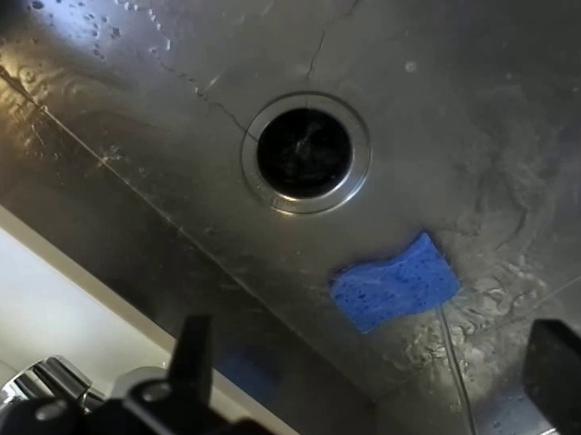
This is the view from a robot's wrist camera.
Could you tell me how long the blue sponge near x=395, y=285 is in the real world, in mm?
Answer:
115 mm
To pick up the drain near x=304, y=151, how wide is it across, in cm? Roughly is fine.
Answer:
11 cm
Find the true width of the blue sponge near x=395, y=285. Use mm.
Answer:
62 mm
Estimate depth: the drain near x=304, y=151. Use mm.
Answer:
525 mm
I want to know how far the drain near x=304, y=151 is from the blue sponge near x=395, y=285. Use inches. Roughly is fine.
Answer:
6 in
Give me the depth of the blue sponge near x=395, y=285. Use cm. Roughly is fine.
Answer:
58 cm
